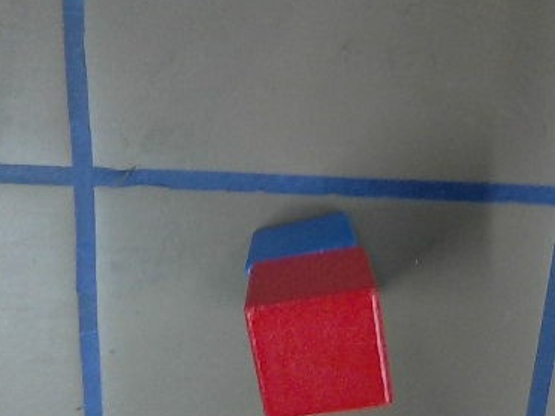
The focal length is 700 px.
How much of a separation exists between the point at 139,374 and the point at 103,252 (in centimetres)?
7.0

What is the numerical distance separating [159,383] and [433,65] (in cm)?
21.4

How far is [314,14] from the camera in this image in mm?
316

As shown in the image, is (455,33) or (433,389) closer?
(455,33)

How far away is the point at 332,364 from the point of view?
25.8 centimetres

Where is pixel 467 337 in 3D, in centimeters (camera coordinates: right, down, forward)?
(9.8, 6.7, 35.8)

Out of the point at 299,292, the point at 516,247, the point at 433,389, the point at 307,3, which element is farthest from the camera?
the point at 433,389

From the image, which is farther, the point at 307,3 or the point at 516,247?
the point at 516,247

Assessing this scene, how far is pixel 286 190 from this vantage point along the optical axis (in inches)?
13.35

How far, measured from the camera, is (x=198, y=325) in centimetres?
36.0

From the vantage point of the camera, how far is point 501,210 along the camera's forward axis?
0.339 meters

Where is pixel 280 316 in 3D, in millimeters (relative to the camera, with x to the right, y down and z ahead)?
(1, 40, 255)

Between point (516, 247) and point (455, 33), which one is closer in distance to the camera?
point (455, 33)

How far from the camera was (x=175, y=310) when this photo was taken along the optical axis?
35.8 cm

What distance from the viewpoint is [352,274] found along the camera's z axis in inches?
10.55

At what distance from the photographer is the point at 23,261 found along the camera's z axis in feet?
1.154

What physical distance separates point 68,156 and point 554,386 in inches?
10.81

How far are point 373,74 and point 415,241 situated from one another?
0.085 metres

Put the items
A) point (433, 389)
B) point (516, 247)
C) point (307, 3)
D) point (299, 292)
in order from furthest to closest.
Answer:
point (433, 389)
point (516, 247)
point (307, 3)
point (299, 292)

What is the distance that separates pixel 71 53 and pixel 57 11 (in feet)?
0.063

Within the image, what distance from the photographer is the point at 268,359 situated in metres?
0.259

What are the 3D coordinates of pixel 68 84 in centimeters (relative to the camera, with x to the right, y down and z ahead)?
(-9.8, -5.8, 32.8)

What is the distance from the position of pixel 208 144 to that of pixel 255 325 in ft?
0.360
